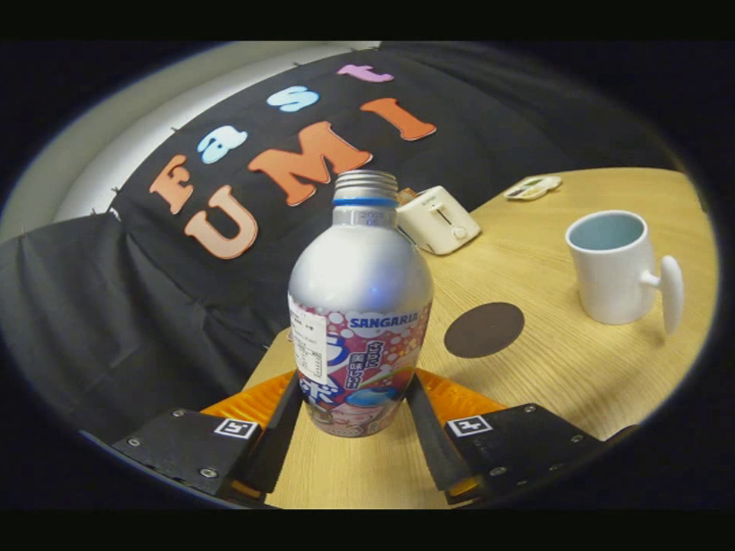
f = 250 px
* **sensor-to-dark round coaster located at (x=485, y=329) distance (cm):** 25.8
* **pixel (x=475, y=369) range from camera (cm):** 21.8
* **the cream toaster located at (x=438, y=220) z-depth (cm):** 51.3
